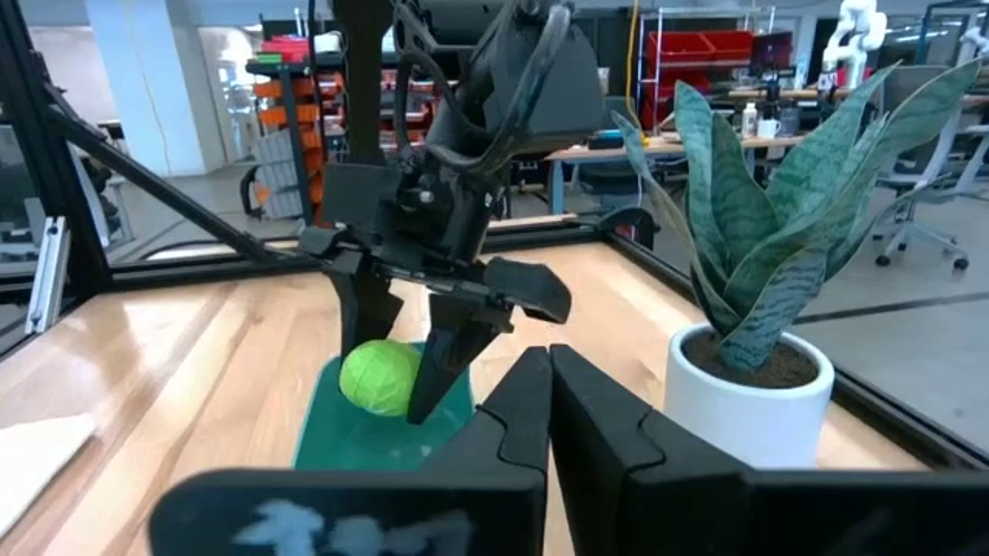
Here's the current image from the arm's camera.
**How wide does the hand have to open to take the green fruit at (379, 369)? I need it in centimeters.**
4.2 cm

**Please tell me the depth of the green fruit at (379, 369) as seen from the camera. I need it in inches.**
11.0 in

